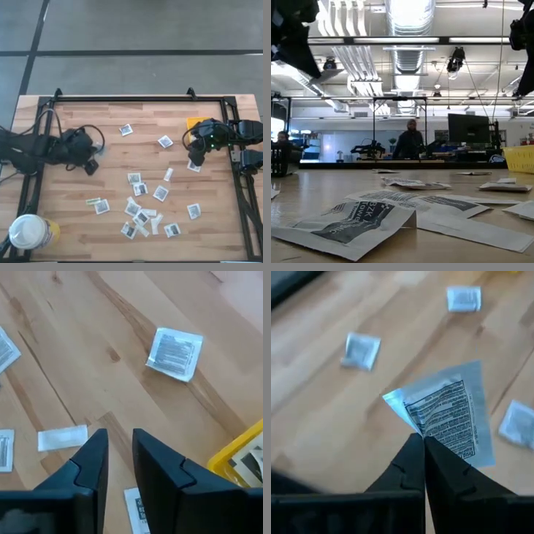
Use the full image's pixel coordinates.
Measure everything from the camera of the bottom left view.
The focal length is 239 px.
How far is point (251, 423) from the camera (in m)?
0.231
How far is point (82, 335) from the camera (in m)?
0.296
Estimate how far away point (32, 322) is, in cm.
31.9
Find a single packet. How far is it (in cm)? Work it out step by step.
Location: (174, 353)
Edge pixels: (151, 346), (197, 360)
Span in pixels = √((197 - 151)² + (360 - 346)²) = 48 px
Physical span ≈ 5.2 cm
Depth = focal length × physical span / span in pixels = 239 × 5.2 / 48 = 25.9 cm
